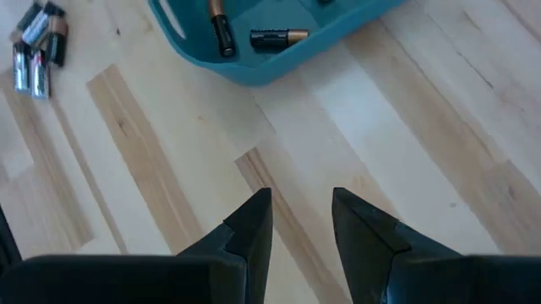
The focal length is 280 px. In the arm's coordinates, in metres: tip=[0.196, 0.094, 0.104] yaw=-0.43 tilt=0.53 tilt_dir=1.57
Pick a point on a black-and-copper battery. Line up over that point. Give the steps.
Black-and-copper battery: pixel (57, 40)
Spot straight below the gripper: (321, 194)
Error right in the image: about -0.259 m
Error up in the image: about 0.150 m
Image right, in the arm's axes = (cos(yaw), sin(yaw)) = (cos(-0.43), sin(-0.43)) = (0.909, -0.417)
Image up, in the arm's axes = (-sin(yaw), cos(yaw)) = (0.417, 0.909)
Move = error right * image right + error up * image up = -0.259 * (0.909, -0.417) + 0.150 * (0.417, 0.909) = (-0.173, 0.244) m
New position = tip + move = (0.196, 0.094) + (-0.173, 0.244) = (0.023, 0.338) m
Distance to move = sqrt((-0.173)^2 + 0.244^2) = 0.299 m
Lined up before the move (within 0.02 m)? 0.299 >= 0.02, so no
